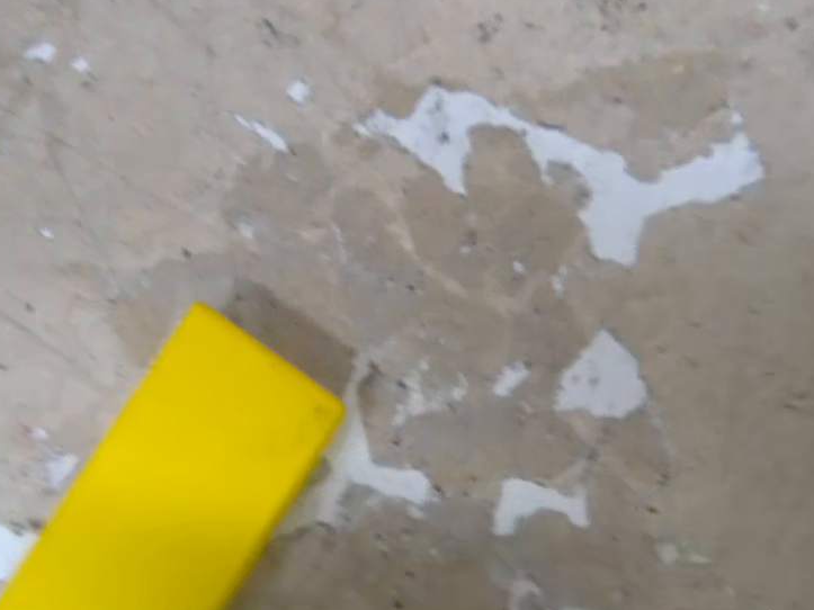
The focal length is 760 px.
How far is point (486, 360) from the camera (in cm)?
13.0
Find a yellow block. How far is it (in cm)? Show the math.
Location: (185, 489)
Edge pixels: (80, 475), (244, 580)
Apparent size = sqrt((244 - 80)^2 + (580 - 475)^2) = 195 px
True size: about 2.8 cm
Depth = focal length * true size / apparent size = 760 * 2.8 / 195 = 10.9 cm
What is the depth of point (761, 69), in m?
0.136
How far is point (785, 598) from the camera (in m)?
0.126
